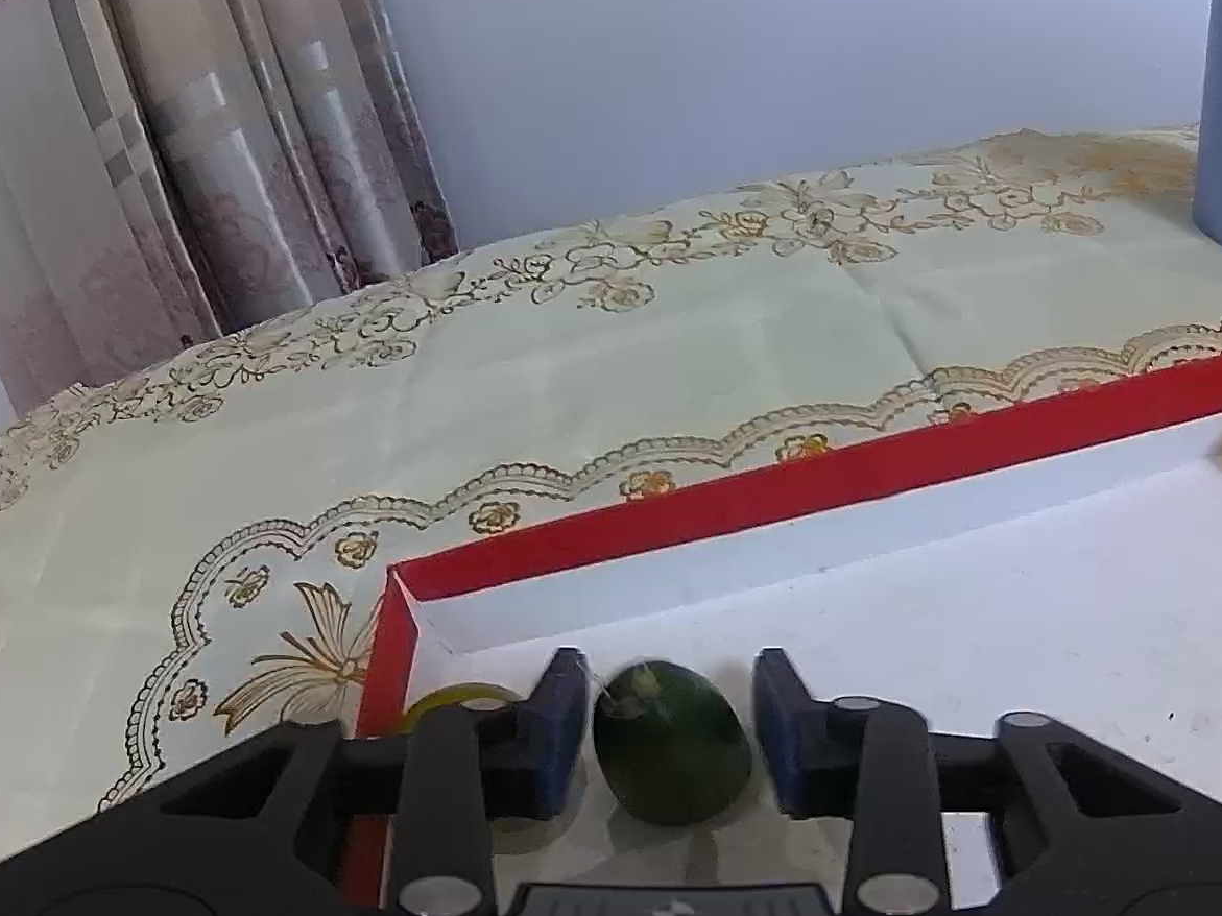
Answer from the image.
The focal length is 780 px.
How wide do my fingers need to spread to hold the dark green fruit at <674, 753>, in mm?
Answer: Approximately 29 mm
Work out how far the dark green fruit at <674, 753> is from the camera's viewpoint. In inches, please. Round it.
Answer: Approximately 6 in
